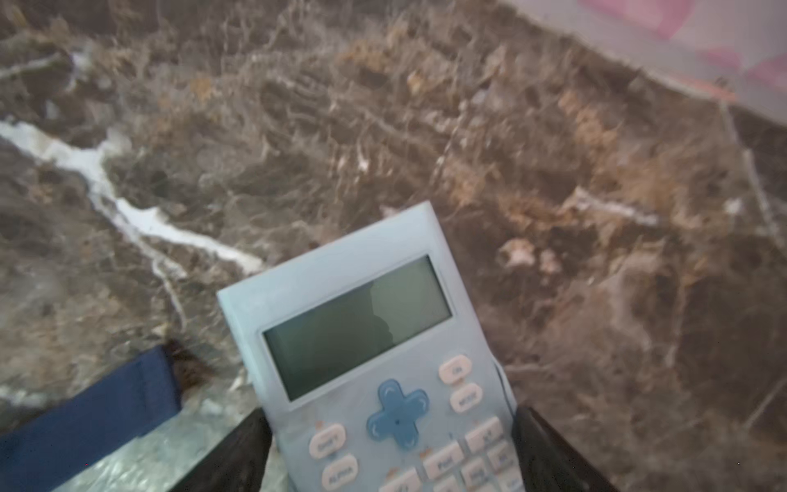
Q1. If the gripper were to line up with the calculator at (x=357, y=323), would it shift left or right?
A1. Left, that's it.

Q2. Does pointing the jaws straight at the calculator at (x=357, y=323) require an upward or a downward shift in the gripper camera image?
A2. Shift up, then it points at the calculator at (x=357, y=323).

Q3. I need the approach-axis distance from the fingertips to the calculator at (x=357, y=323).
A3. 10 mm from the fingertips.

